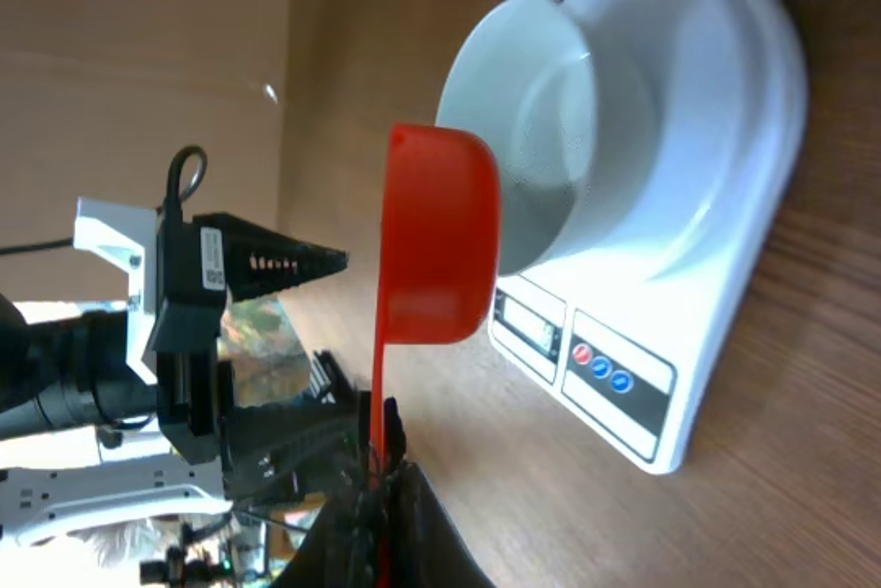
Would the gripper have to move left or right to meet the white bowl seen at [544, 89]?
right
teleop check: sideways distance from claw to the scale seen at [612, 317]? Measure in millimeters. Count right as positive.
108
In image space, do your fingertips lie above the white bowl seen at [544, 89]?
No.
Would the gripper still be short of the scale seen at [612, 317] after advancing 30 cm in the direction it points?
No.
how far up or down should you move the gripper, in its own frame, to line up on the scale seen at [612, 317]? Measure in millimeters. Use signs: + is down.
49
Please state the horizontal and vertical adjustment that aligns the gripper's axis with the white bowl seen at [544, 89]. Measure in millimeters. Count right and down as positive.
(77, -54)
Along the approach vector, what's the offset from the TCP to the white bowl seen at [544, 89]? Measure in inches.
8.6
